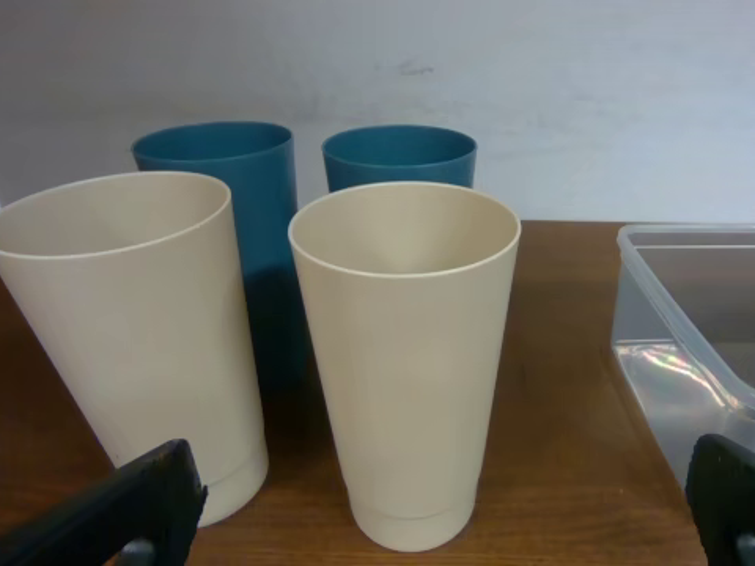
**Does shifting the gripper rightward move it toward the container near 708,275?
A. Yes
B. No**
A

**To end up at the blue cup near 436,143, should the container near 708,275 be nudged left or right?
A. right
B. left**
B

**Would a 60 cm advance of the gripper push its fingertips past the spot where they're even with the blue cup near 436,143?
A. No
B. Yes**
B

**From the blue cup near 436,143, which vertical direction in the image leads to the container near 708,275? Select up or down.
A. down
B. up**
A

